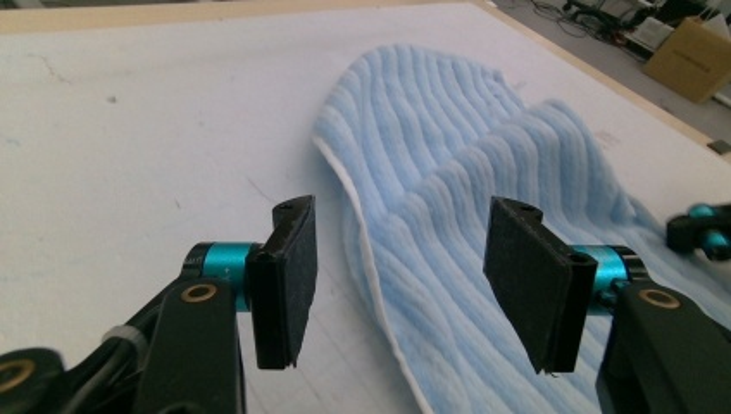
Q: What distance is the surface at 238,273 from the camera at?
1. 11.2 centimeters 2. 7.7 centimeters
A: 2
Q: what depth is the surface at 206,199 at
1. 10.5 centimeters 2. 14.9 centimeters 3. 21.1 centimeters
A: 3
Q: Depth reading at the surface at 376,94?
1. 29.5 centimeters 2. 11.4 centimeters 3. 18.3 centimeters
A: 1
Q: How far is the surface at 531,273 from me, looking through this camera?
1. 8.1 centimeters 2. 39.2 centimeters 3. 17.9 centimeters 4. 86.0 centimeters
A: 1
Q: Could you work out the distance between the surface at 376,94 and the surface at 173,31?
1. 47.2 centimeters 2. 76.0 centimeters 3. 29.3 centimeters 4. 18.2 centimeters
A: 4
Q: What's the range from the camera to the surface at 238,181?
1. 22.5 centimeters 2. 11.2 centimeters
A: 1
